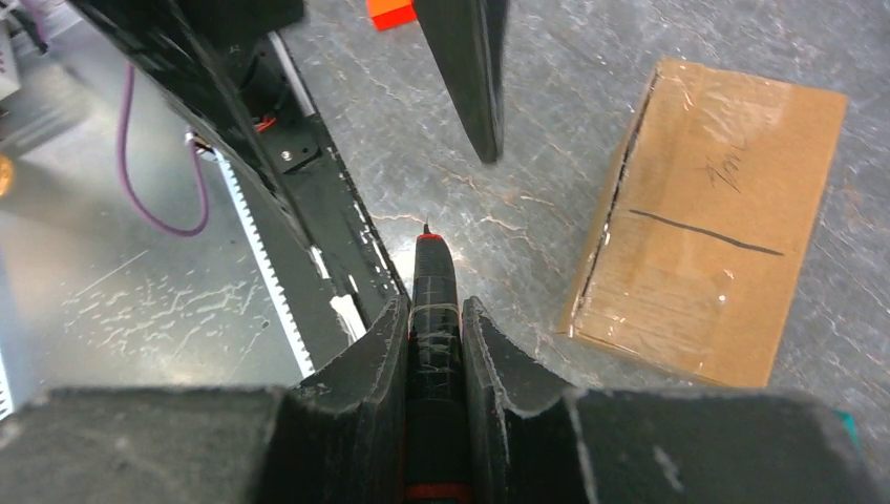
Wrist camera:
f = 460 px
<question>Next: overall length of the box at pixel [681, 293].</question>
<answer>About 19.2 cm.</answer>
<question>How far from the camera would you say the box at pixel [681, 293] is?</question>
<answer>About 27.1 cm.</answer>
